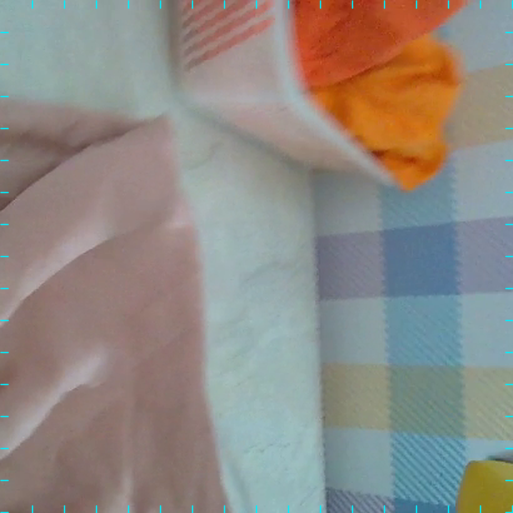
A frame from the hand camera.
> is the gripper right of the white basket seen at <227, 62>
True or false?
False.
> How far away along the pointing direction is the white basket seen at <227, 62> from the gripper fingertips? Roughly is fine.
296 mm.
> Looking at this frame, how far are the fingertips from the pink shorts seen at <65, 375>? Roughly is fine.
149 mm.
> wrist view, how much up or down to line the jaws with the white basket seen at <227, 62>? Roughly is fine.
73 mm up.
